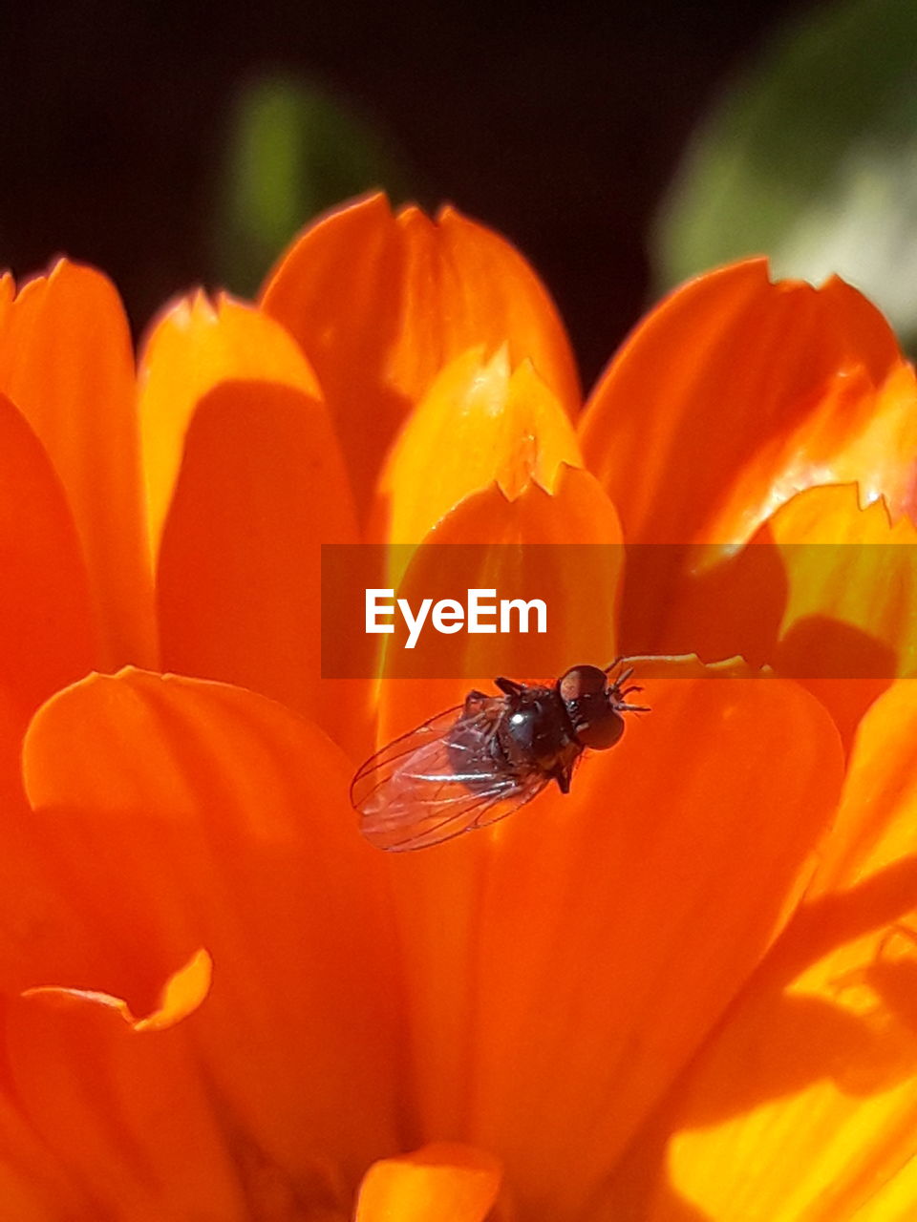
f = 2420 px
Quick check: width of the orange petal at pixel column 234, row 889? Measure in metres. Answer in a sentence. The width of the orange petal at pixel column 234, row 889 is 0.008 m.
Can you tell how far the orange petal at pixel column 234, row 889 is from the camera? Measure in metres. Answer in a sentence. In camera coordinates, the orange petal at pixel column 234, row 889 has a depth of 0.050 m.
